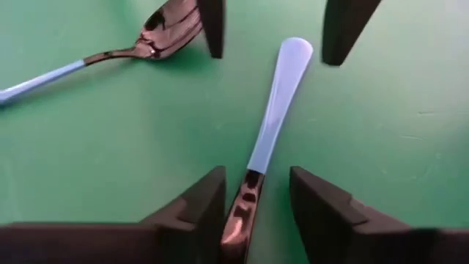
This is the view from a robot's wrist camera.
How far forward along the gripper's axis does the light-blue handle at pixel (295, 53) sit relative to the gripper's fingertips in cm? -> About 6.6 cm
I'm trying to aim at the light-blue handle at pixel (295, 53) — tell me the sideways and up/down shift. [cm] -> Right: 2.8 cm, up: 5.0 cm
